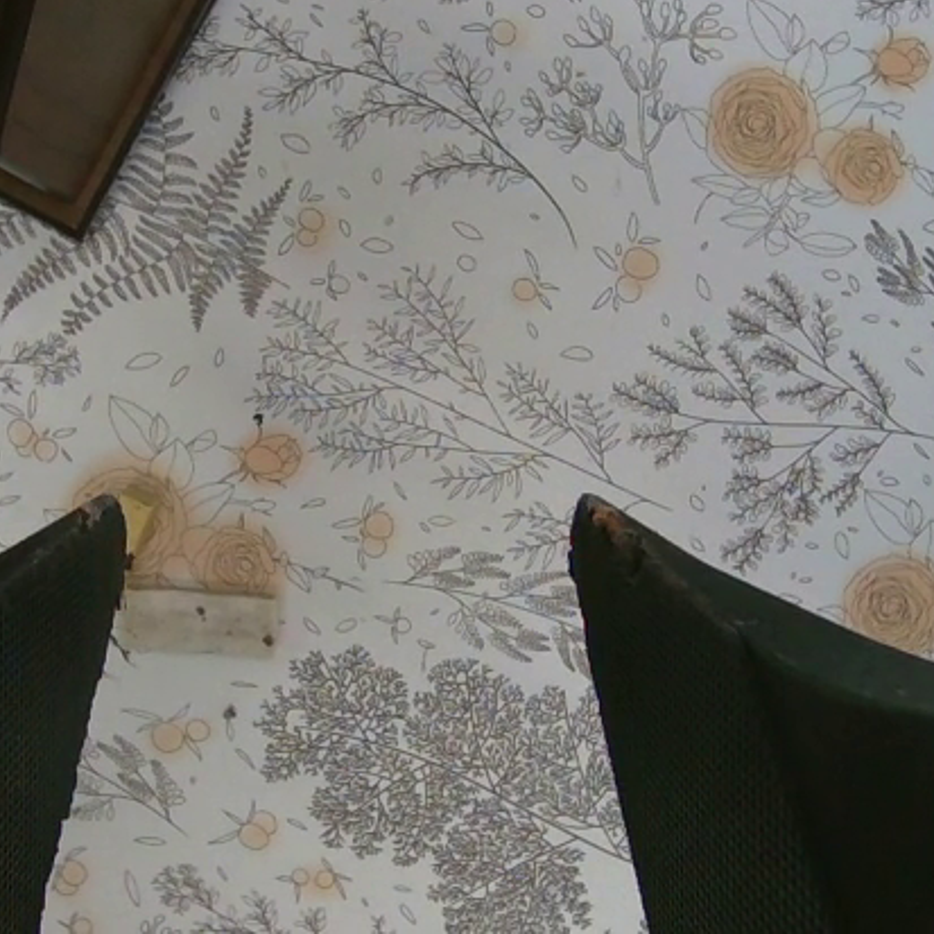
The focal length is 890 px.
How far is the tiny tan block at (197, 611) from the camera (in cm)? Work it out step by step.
Actual span ≈ 2.1 cm
Endpoints: (197, 651), (198, 590)
Span in pixels = √((198 − 197)² + (651 − 590)²) = 61 px
Depth = focal length × actual span / span in pixels = 890 × 2.1 / 61 = 30.6 cm
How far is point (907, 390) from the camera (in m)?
0.319
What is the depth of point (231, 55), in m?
0.306
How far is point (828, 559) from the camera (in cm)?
32.1
